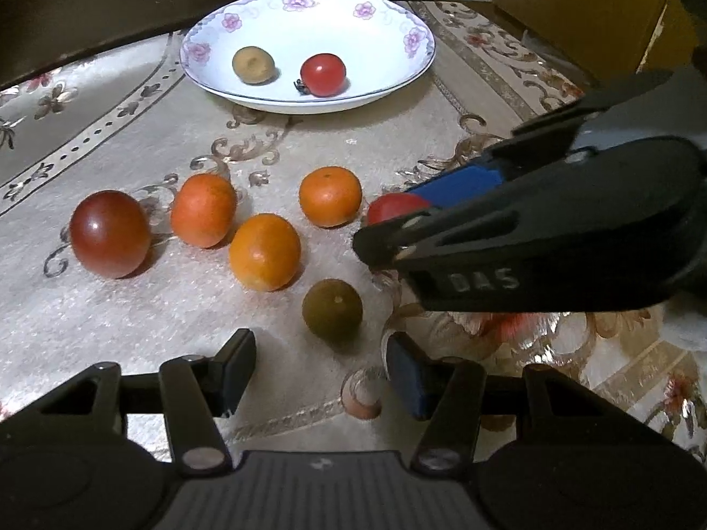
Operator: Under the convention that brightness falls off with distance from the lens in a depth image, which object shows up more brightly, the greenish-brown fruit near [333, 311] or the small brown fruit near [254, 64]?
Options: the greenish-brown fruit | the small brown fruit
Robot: the greenish-brown fruit
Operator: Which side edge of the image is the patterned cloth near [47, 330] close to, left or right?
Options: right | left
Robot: left
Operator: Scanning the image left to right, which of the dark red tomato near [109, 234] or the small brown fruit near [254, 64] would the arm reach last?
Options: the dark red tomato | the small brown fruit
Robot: the small brown fruit
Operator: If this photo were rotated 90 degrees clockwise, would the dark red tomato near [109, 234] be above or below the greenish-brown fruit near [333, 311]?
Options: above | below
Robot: above
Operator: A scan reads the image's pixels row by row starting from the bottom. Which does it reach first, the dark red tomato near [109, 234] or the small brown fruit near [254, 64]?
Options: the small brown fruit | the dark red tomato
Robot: the dark red tomato
